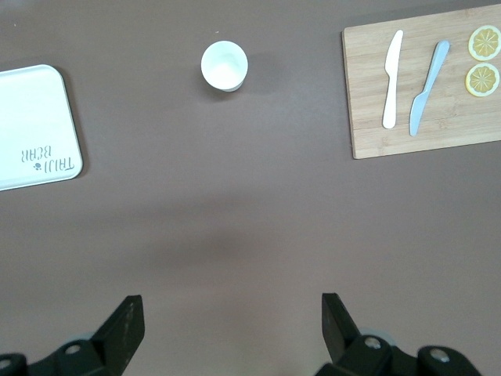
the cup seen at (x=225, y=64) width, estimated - 75 millimetres
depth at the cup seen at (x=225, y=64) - 509 millimetres
